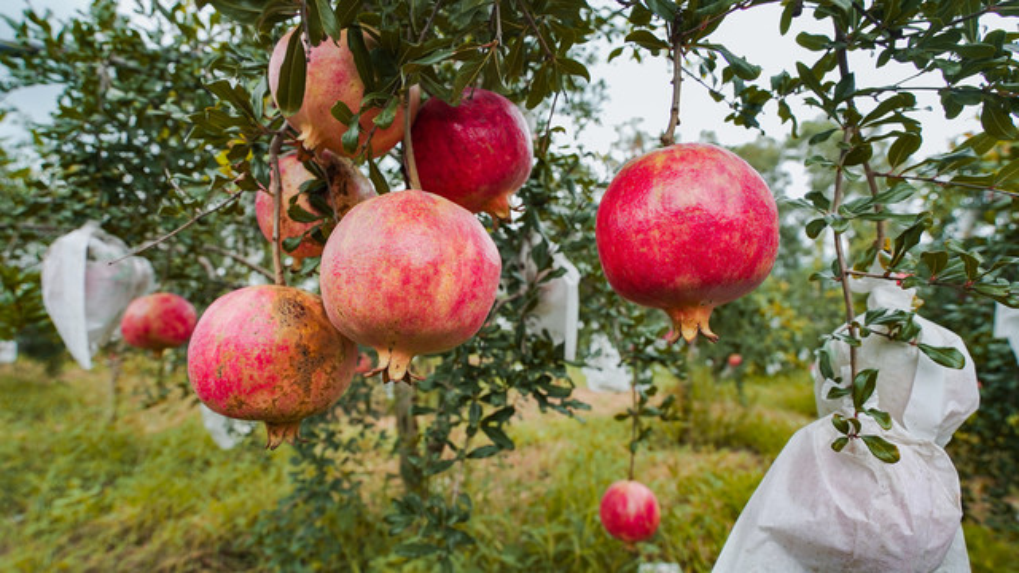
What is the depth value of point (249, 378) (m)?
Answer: roughly 0.300 m
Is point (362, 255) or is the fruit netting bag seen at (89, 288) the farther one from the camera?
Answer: the fruit netting bag seen at (89, 288)
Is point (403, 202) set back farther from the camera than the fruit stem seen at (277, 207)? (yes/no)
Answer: no
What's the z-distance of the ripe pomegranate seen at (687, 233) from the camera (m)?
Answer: roughly 0.288 m
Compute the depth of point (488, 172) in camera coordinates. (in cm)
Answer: roughly 35.2 cm
